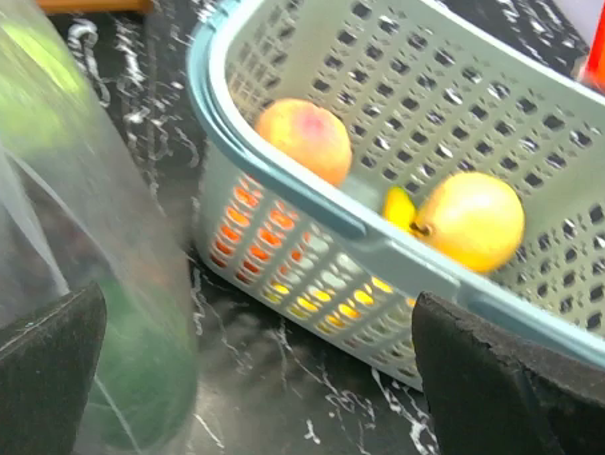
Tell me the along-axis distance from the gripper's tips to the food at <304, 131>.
221 mm

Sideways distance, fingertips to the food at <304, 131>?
right: 32 mm

